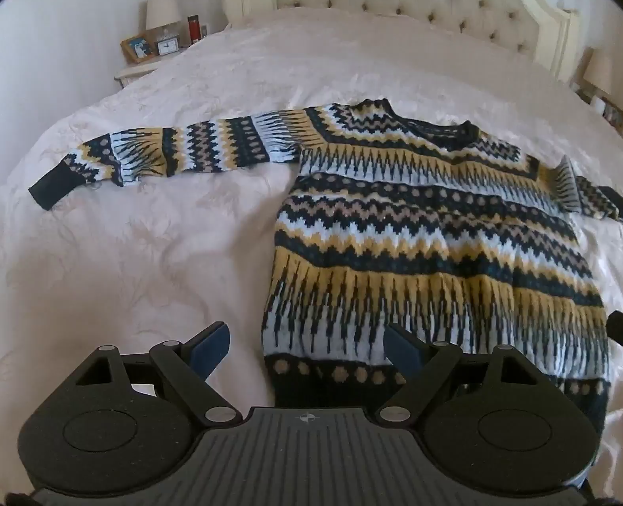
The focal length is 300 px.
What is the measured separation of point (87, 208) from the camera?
12.14 inches

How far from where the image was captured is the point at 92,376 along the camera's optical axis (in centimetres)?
6.8

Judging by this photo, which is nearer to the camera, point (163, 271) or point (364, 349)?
point (364, 349)

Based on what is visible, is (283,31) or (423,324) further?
(283,31)

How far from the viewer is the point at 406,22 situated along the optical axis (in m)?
0.934

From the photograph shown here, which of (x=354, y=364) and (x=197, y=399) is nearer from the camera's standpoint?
(x=197, y=399)

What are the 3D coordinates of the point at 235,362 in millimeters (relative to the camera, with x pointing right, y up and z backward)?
(-56, -80, -200)

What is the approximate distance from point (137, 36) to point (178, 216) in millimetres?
1386

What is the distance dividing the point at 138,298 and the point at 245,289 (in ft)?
0.341

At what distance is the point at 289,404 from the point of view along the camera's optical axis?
17.8 cm

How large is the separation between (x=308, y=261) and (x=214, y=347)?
0.469 ft

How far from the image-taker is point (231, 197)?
0.316 meters

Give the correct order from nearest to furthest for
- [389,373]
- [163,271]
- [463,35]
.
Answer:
[389,373] < [163,271] < [463,35]

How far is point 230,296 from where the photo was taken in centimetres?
23.5

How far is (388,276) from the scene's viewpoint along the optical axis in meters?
0.238

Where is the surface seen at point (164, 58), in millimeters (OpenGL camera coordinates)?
(-718, 960, -1079)

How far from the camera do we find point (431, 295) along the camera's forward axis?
0.729 feet

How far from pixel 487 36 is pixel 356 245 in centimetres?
132.6

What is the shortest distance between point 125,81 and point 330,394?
1.550 metres

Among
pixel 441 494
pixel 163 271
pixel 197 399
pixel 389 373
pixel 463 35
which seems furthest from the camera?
pixel 463 35

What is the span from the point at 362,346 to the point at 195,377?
146mm

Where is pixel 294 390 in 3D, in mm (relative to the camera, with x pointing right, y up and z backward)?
(-12, -93, -184)

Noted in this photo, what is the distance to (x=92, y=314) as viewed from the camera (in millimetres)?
224
